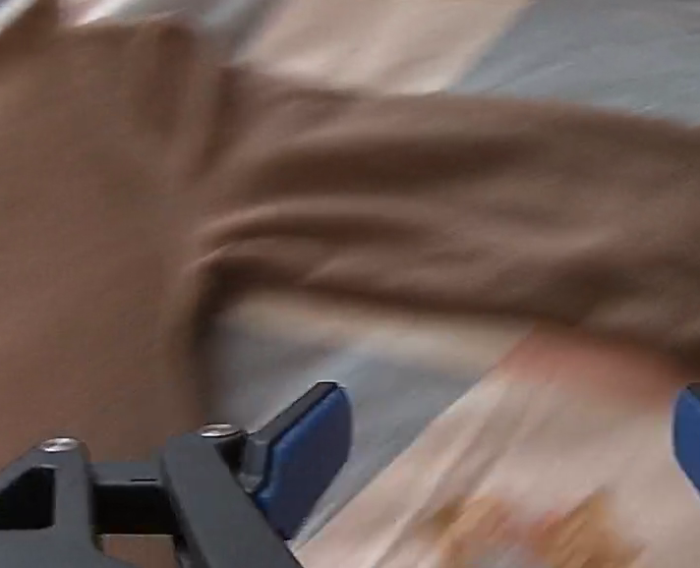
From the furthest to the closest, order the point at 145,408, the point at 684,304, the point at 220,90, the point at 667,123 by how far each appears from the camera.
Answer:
the point at 220,90 → the point at 145,408 → the point at 667,123 → the point at 684,304

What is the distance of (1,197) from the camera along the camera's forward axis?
0.43 metres

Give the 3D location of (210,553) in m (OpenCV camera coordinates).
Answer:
(-0.015, 0.028, 0.073)

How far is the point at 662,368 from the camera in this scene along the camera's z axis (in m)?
0.25

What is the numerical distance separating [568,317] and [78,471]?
8.43 inches

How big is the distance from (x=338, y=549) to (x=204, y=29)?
0.30 meters

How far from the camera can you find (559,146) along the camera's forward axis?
299 mm

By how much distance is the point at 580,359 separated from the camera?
0.867ft

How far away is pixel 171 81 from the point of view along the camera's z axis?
0.40m

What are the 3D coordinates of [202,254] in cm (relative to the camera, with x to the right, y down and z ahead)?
(-7.1, -1.3, 34.6)

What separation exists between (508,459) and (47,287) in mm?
262

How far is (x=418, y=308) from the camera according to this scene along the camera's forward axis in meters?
0.30

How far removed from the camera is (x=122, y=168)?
39.5 centimetres

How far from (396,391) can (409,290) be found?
0.04m

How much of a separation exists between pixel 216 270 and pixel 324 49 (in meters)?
0.14

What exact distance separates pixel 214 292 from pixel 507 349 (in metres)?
0.14

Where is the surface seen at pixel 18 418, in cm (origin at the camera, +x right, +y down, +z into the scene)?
(-17.6, 7.0, 35.3)

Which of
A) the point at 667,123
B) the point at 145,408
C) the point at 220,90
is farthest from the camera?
the point at 220,90

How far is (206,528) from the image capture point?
78 millimetres

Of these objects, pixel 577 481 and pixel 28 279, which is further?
pixel 28 279

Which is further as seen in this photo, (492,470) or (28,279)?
(28,279)

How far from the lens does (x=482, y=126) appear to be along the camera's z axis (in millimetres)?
316

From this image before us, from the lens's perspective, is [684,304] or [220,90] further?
[220,90]
